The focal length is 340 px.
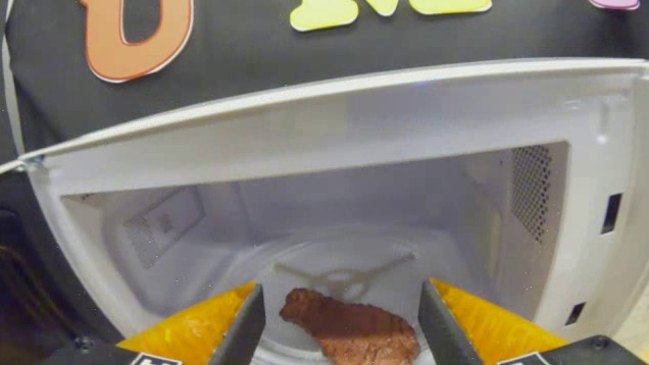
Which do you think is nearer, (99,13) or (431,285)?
(431,285)

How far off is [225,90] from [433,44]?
0.37 metres

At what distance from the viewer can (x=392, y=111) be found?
0.10 meters

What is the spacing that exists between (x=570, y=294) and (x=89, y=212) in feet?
0.93

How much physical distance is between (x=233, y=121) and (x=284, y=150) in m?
0.02

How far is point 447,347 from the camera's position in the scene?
10.2 cm

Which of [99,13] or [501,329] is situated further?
[99,13]

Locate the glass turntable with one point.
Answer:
(328, 357)

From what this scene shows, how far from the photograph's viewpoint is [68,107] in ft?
1.74

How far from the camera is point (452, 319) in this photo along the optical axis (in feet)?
0.35

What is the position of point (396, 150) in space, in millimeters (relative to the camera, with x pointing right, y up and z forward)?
(23, 12, 103)

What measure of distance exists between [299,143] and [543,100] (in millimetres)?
84

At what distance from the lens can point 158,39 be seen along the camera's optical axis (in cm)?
49.3

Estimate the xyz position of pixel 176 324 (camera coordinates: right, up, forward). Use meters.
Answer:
(-0.057, -0.063, 0.107)

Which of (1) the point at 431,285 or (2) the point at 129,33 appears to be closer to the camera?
(1) the point at 431,285

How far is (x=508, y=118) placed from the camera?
0.09m

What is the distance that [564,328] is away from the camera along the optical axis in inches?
5.59

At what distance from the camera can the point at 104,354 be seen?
0.227ft
